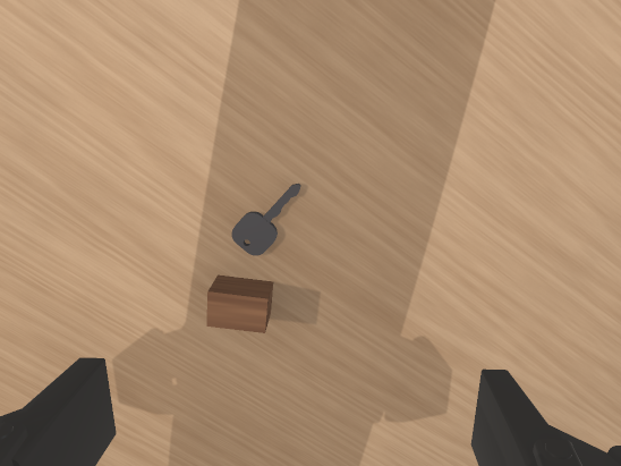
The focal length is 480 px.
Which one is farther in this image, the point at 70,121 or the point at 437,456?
the point at 437,456

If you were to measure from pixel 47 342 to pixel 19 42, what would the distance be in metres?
0.18

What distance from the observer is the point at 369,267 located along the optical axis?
281mm

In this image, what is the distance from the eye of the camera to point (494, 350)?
29.4 cm

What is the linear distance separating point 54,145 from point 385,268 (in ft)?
0.65

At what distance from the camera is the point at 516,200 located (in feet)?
0.86

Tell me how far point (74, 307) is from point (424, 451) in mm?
249

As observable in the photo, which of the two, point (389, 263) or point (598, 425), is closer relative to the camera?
point (389, 263)

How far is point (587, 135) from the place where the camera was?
0.25m

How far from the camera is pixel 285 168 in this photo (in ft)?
0.87

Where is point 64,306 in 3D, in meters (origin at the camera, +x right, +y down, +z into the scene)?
(-0.153, 0.046, 0.303)

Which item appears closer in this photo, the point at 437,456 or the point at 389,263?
the point at 389,263

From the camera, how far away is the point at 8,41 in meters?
0.25

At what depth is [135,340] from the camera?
0.31m

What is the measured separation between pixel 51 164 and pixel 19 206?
0.03m

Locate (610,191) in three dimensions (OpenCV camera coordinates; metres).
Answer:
(0.165, -0.023, 0.257)

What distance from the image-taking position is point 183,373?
31.4 cm
